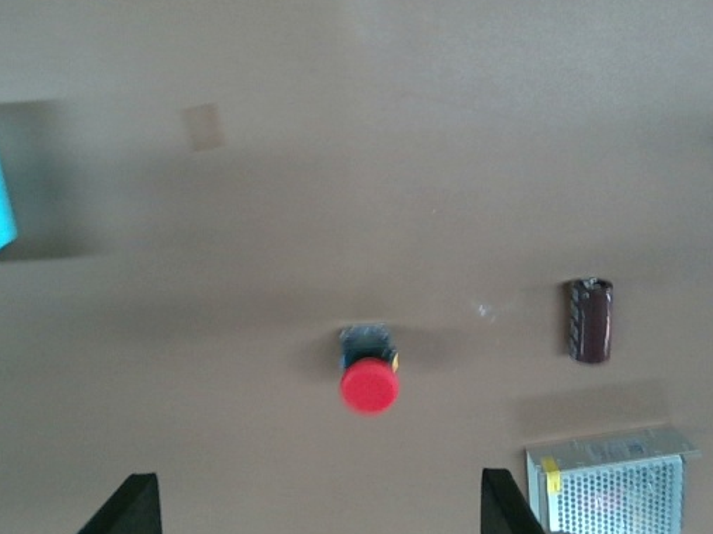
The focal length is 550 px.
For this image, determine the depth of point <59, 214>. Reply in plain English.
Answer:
Its depth is about 15.5 in.
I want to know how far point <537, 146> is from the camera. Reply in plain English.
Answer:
Roughly 15.2 in from the viewpoint.
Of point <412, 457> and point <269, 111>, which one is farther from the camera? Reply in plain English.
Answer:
Point <412, 457>, by depth.
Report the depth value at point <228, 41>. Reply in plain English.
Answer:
About 14.2 in.
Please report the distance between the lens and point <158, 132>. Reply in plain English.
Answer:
Point <158, 132> sits about 14.9 in away.
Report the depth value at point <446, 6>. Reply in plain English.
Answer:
About 14.1 in from the camera.
